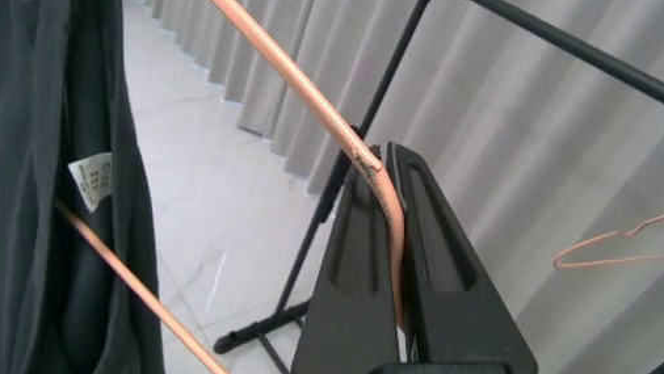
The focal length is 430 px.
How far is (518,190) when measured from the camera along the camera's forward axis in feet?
4.269

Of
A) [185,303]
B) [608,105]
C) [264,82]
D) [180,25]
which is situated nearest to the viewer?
[608,105]

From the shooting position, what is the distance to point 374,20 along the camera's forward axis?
1570mm

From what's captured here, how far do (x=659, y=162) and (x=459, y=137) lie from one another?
573 mm

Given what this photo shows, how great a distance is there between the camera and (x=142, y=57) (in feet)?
8.045

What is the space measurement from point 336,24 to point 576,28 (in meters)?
0.913

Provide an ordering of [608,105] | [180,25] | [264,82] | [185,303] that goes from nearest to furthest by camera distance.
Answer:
[608,105]
[185,303]
[264,82]
[180,25]

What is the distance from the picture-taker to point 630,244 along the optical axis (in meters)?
1.109

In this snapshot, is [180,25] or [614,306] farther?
[180,25]

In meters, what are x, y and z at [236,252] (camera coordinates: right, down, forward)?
(-0.347, 0.235, 1.563)

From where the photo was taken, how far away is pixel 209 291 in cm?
139.2

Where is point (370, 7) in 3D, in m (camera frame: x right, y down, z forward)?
(0.148, -0.700, 1.608)

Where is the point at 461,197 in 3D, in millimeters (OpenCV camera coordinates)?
(443, 34, 1449)

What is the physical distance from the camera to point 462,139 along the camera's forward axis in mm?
1430

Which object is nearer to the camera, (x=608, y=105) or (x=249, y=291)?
(x=608, y=105)

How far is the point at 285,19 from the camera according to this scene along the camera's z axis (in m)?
1.938

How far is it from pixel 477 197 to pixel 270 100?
1.160 meters

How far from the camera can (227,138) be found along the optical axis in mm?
2103

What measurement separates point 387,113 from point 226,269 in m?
0.827

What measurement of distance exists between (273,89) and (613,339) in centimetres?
168.7

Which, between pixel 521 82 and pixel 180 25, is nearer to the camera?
pixel 521 82

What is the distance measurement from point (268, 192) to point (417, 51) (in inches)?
34.46

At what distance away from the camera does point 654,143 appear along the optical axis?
103.1cm
